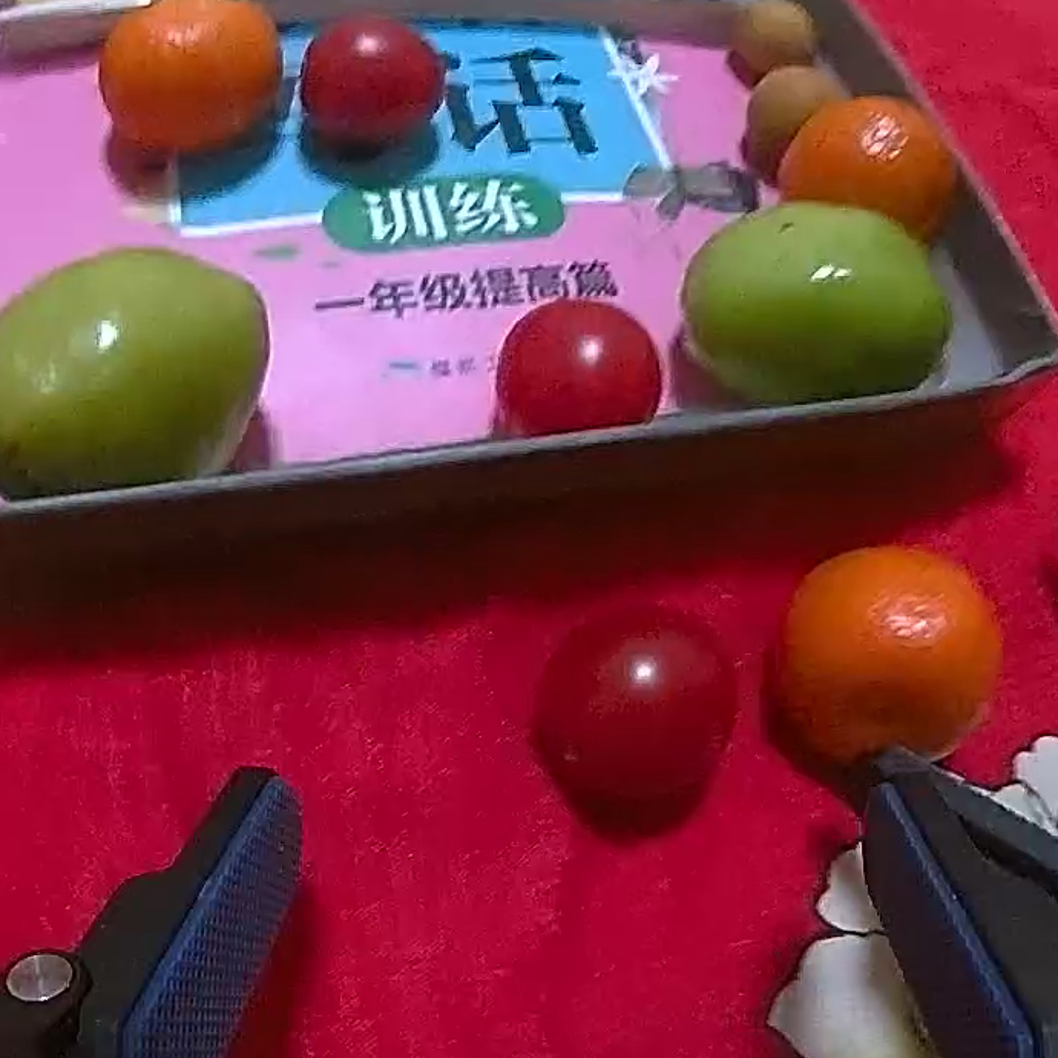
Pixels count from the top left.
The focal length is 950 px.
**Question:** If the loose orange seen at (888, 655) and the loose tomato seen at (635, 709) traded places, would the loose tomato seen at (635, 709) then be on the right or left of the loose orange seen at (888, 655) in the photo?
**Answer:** right

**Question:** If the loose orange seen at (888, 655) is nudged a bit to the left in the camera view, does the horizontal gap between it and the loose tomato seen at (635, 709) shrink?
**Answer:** yes

